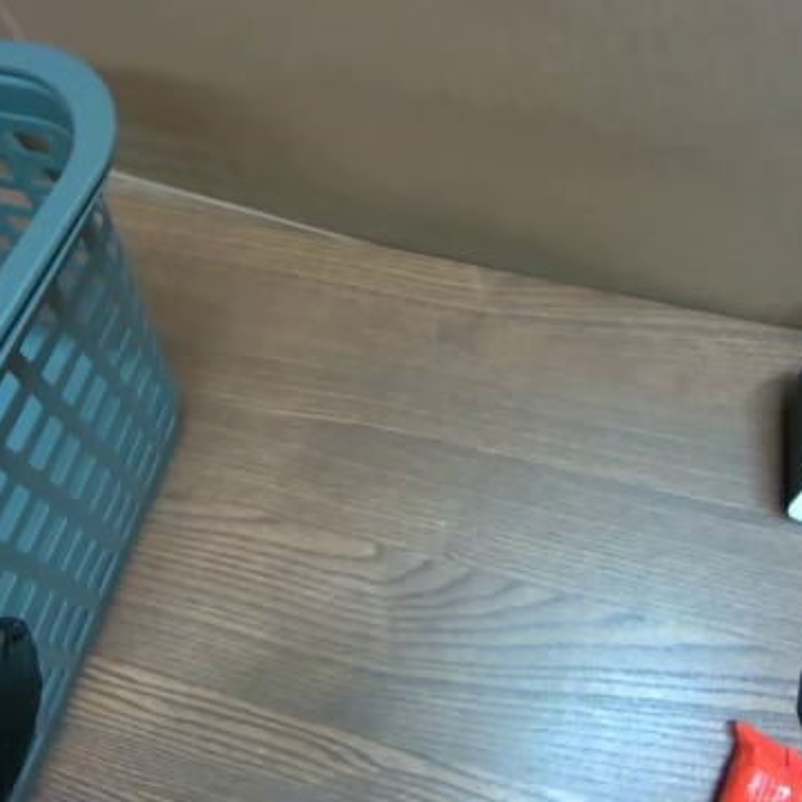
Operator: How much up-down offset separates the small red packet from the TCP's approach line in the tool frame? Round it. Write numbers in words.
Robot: Thirty-two centimetres down.
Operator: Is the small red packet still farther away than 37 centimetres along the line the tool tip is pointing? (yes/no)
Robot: No.
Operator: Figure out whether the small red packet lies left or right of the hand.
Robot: Right.
